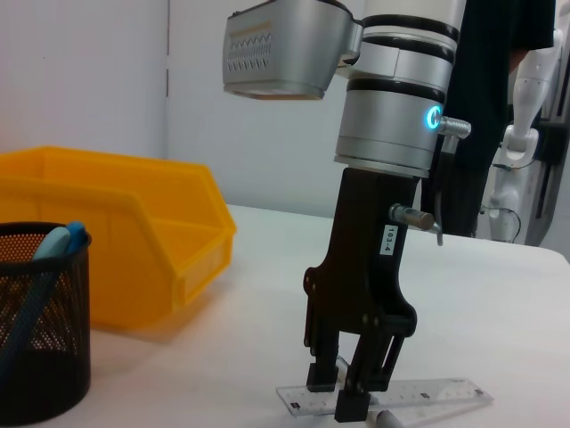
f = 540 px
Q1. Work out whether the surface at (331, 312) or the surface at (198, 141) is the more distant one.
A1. I think the surface at (198, 141).

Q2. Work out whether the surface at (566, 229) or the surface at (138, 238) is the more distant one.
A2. I think the surface at (566, 229).

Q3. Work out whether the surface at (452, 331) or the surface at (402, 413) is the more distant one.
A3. I think the surface at (452, 331).

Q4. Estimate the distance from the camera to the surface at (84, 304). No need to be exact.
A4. 14in or so.

